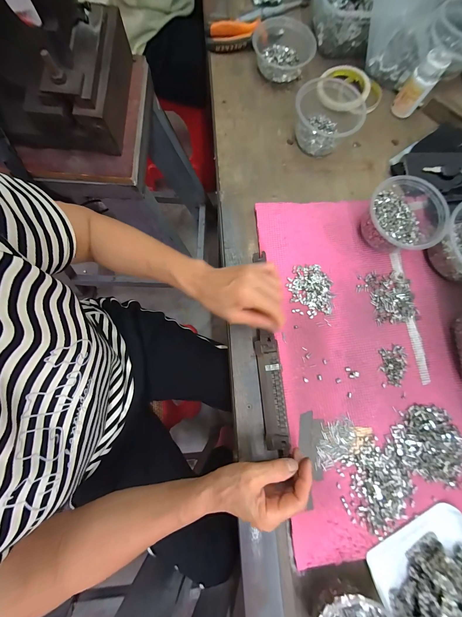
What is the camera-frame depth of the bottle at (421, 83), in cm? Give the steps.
Edge pixels: (444, 50), (395, 116)
Physical size parallel to the image plane: about 14.5 cm
Size in the image = sqrt((444 - 395)^2 + (116 - 50)^2) = 82 px
Focal length: about 230 px
Depth = focal length * physical size / size in the image = 230 * 14.5 / 82 = 40.7 cm
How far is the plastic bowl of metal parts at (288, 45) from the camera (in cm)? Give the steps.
Edge pixels: (284, 15), (284, 83)
Physical size parallel to the image plane: about 12.5 cm
Size in the image = 83 - 15 = 68 px
Depth = focal length * physical size / size in the image = 230 * 12.5 / 68 = 42.3 cm
